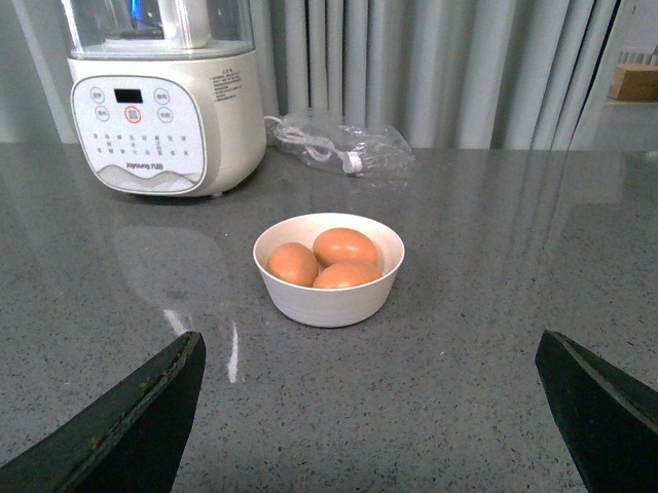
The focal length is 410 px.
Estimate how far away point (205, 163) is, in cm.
46.0
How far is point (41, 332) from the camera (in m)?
0.31
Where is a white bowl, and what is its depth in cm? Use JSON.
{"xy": [314, 307], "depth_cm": 28.8}
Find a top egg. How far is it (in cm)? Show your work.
Pixel: (336, 245)
Edge pixels: (312, 247), (374, 246)
Span in the image = sqrt((374 - 312)**2 + (247 - 246)**2) = 62 px
Real span ~ 5.3 cm
Depth = focal length * real span / span in the image = 410 * 5.3 / 62 = 35.0 cm
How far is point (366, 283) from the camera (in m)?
0.28
